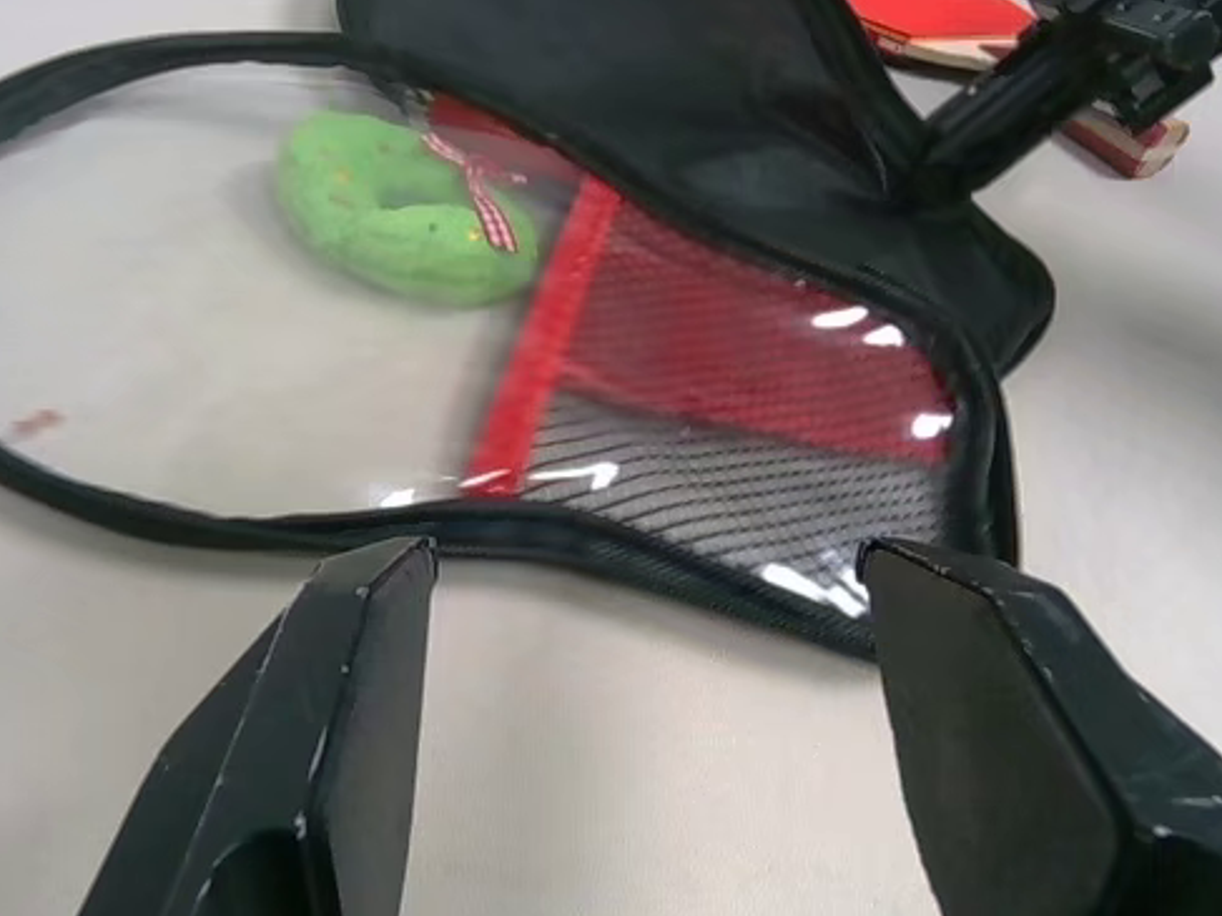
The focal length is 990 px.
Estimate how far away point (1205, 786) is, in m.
0.063
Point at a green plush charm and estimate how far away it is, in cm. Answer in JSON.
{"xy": [387, 199], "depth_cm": 25.7}
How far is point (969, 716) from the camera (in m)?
0.080
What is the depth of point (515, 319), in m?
0.249
